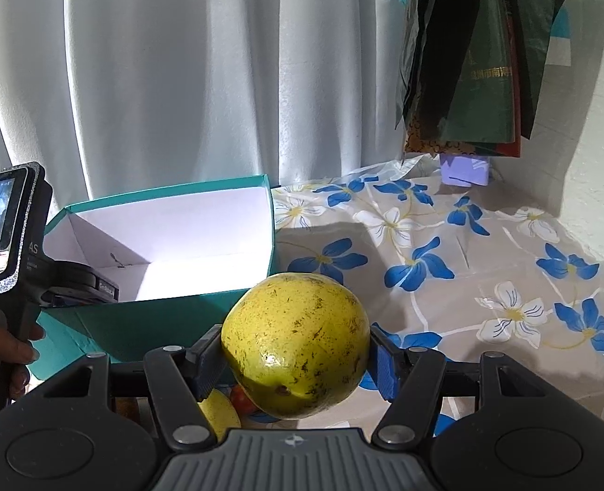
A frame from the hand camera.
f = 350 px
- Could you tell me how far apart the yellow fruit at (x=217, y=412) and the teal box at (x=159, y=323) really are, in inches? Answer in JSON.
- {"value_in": 3}
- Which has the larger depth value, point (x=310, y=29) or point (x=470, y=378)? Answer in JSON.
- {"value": "point (x=310, y=29)"}
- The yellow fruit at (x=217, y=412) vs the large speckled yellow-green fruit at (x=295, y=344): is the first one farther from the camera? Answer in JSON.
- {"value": true}
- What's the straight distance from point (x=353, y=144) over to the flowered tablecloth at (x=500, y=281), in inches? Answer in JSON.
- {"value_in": 14}
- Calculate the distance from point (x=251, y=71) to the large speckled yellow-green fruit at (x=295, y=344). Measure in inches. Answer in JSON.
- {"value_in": 20}
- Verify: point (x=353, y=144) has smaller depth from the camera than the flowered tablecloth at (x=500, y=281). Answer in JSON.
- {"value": false}
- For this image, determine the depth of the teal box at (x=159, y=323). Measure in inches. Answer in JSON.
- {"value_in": 10}
